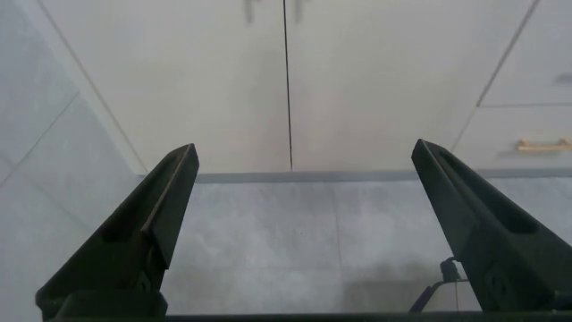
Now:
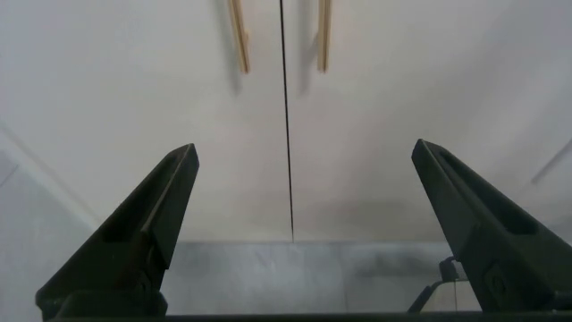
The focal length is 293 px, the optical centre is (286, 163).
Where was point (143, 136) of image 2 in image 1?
[177, 61]
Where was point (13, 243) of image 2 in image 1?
[76, 152]
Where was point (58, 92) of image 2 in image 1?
[122, 23]
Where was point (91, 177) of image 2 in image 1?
[133, 101]
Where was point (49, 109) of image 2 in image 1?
[113, 38]
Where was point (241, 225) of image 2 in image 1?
[246, 151]
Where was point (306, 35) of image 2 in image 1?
out of view
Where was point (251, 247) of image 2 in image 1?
[253, 186]
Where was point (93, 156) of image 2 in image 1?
[138, 80]
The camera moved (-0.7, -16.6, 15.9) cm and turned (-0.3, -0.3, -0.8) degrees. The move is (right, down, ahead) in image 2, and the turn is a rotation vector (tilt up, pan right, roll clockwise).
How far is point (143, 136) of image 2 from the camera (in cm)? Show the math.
Same point in image 1: (177, 61)
Lens distortion: small
With the camera's turn undone = (177, 61) rotated by (0.3, 0.3, 0.8) degrees = (180, 58)
Disparity in y = 58 − 136 = -78 px
Pixels from centre = 58 − 163 = -105 px
Depth = (focal length × move down − pixels from centre × move ahead) / disparity = (293 × (-16.6) − (-105) × 15.9) / (-78) = (-4863.8 − (-1669.5)) / (-78) = -3194.3 / (-78) = 41.0 cm
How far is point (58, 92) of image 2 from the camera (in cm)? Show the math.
Same point in image 1: (122, 23)
Lens distortion: small
With the camera's turn undone = (122, 23) rotated by (0.3, 0.3, 0.8) degrees = (126, 19)
Disparity in y = 19 − 92 = -73 px
Pixels from centre = 19 − 163 = -144 px
Depth = (focal length × move down − pixels from centre × move ahead) / disparity = (293 × (-16.6) − (-144) × 15.9) / (-73) = (-4863.8 − (-2289.6)) / (-73) = -2574.2 / (-73) = 35.3 cm
